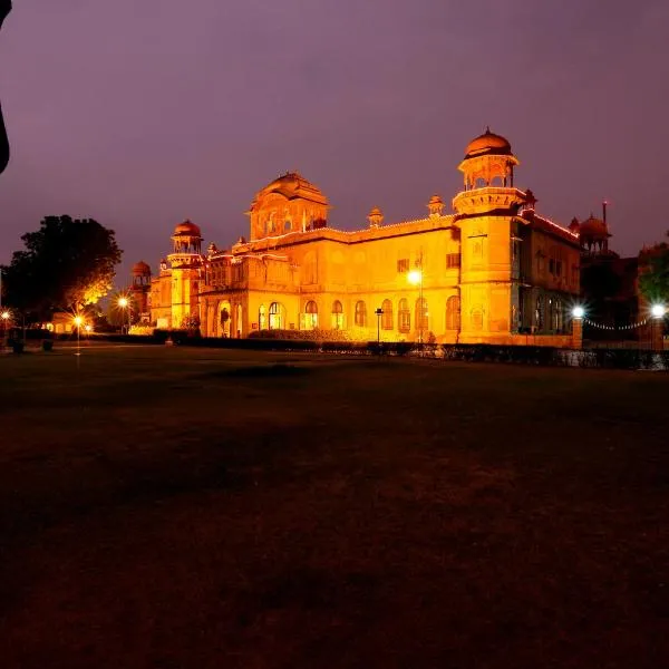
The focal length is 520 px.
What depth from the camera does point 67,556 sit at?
3770 mm

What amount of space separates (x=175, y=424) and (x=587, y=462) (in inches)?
249

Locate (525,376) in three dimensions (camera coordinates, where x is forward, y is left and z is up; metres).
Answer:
(18.02, -6.68, -1.46)

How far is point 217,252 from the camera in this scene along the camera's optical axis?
59.8m

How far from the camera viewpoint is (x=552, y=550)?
390 centimetres

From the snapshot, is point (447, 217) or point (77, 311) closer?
point (447, 217)

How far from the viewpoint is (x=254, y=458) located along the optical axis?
21.6ft

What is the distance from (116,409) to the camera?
10.4m

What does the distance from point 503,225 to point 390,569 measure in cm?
3819

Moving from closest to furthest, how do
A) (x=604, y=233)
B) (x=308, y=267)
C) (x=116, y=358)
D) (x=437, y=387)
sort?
(x=437, y=387), (x=116, y=358), (x=308, y=267), (x=604, y=233)

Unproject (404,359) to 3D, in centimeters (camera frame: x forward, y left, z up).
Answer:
(2733, -369, -133)

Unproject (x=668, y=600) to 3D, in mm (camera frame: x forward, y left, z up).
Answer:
(3184, -2061, -1641)

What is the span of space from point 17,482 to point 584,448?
7.07 meters

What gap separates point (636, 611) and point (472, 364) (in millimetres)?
21706

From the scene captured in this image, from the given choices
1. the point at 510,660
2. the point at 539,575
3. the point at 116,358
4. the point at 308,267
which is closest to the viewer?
the point at 510,660

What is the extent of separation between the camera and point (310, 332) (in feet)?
140

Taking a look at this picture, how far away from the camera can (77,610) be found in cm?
305

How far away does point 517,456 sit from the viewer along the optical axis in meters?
6.71

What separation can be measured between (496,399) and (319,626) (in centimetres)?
982

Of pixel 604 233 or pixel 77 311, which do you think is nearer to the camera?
pixel 77 311

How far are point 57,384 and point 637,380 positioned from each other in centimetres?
1822

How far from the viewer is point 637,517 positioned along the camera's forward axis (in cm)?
457

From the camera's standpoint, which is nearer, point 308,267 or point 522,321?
point 522,321
